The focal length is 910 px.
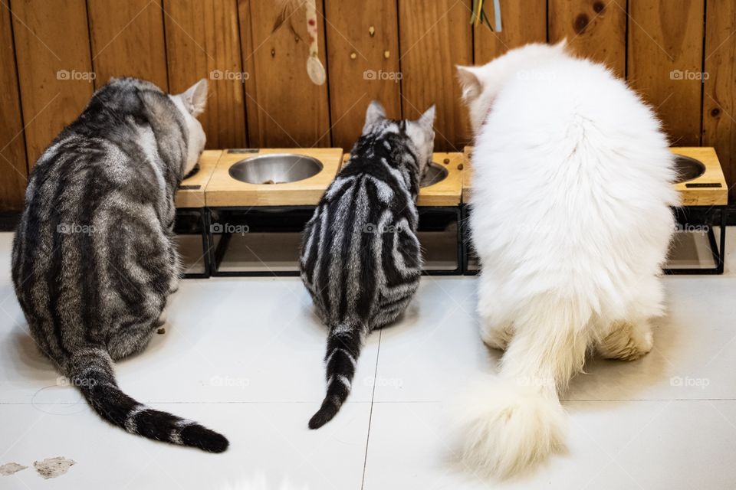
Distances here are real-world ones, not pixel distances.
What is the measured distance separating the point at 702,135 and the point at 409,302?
5.03 feet

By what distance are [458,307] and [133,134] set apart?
137cm

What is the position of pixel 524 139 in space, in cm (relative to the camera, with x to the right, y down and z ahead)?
(51, -34, 296)

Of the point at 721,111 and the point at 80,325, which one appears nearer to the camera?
the point at 80,325

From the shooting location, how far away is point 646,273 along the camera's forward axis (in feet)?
9.27

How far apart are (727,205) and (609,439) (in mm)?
1699

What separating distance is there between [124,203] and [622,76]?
2.13m

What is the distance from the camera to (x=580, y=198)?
109 inches

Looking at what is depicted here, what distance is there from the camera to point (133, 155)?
128 inches

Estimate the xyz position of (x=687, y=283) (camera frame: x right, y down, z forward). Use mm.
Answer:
(1234, 150, 3502)

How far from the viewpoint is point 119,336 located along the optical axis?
308 centimetres

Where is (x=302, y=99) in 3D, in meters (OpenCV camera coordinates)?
(-0.29, -0.64, 3.99)

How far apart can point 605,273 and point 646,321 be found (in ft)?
1.28

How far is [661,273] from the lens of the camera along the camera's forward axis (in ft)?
9.80

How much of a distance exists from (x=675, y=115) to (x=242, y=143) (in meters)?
1.89

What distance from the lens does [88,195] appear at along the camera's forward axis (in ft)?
10.1

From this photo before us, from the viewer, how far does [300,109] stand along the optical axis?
4008 mm

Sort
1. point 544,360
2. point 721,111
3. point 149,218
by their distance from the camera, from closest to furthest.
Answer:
point 544,360 → point 149,218 → point 721,111

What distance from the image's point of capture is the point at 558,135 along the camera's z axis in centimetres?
289

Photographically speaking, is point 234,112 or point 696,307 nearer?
point 696,307

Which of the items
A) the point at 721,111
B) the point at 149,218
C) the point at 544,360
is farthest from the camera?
the point at 721,111

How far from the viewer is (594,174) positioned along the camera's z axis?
2.82 meters
